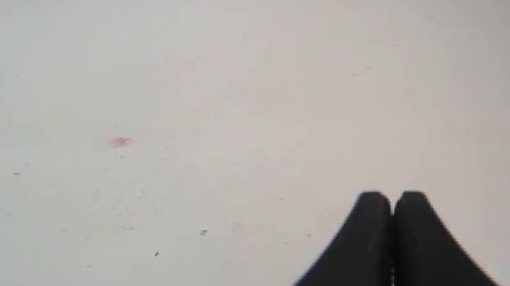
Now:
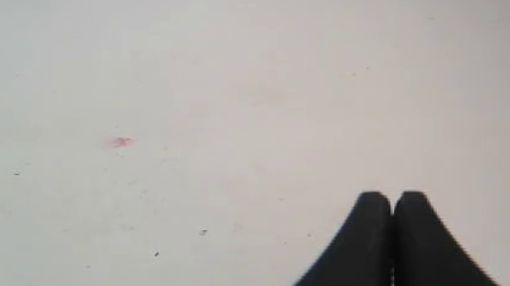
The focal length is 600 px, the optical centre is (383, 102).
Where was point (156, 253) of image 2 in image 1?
[156, 253]
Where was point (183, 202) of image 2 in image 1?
[182, 202]
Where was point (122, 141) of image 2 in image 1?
[122, 141]
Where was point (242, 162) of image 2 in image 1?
[241, 162]
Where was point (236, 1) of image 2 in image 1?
[235, 1]
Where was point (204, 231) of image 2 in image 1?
[204, 231]
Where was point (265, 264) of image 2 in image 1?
[264, 264]
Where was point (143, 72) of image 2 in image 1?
[142, 72]
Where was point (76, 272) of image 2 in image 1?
[75, 272]
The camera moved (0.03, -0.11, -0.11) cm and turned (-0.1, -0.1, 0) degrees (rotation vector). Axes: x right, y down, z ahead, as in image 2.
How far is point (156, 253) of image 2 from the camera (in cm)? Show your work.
In image 1: (156, 253)
Lens distortion: small
With the camera's turn undone = (156, 253) rotated by (0.1, 0.1, 0) degrees = (157, 252)
Parallax in x = 157 - 156 = 1 px, too small to triangulate
Depth by eye ~ 35.5 cm
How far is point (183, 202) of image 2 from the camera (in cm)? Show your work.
In image 1: (182, 202)
Lens distortion: small
With the camera's turn undone = (182, 202) rotated by (0.1, 0.1, 0) degrees = (183, 201)
Parallax in y = 201 - 202 = -1 px, too small to triangulate
Depth by eye ~ 38.9 cm
